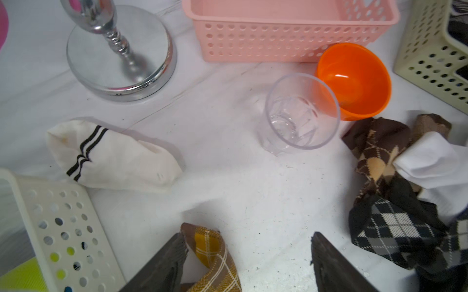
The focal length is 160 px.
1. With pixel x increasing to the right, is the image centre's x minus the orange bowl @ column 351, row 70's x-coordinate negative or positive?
negative
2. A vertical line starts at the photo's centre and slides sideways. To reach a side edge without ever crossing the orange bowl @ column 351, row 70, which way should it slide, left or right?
left
